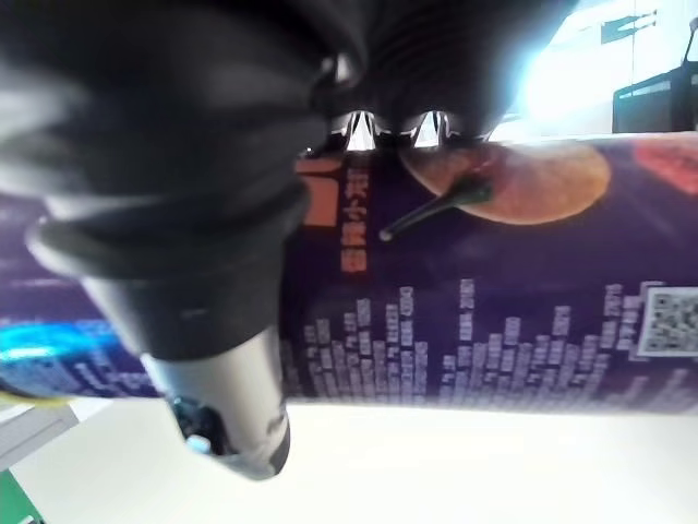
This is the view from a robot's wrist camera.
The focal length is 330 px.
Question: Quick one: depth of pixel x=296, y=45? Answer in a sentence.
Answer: Relative to the camera, pixel x=296, y=45 sits at a depth of 4.6 centimeters.

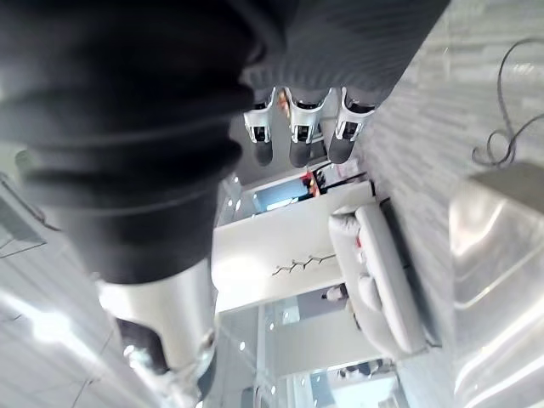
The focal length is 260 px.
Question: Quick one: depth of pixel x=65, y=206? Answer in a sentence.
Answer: Relative to the camera, pixel x=65, y=206 sits at a depth of 6.4 centimeters.

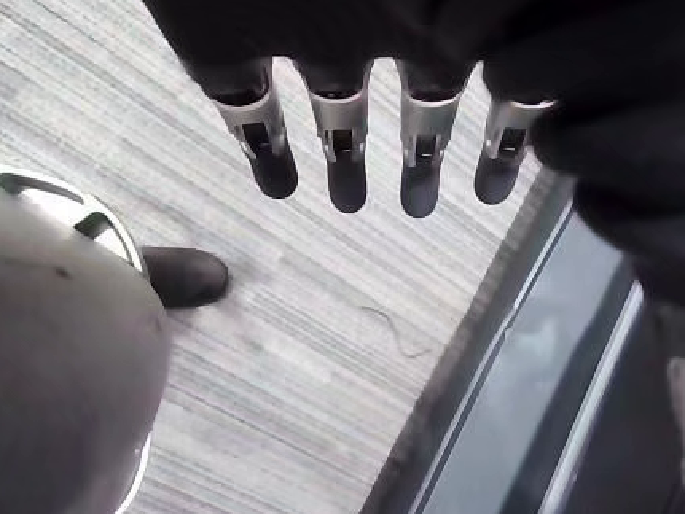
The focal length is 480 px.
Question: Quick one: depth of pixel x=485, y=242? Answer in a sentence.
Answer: Relative to the camera, pixel x=485, y=242 sits at a depth of 64.3 centimeters.

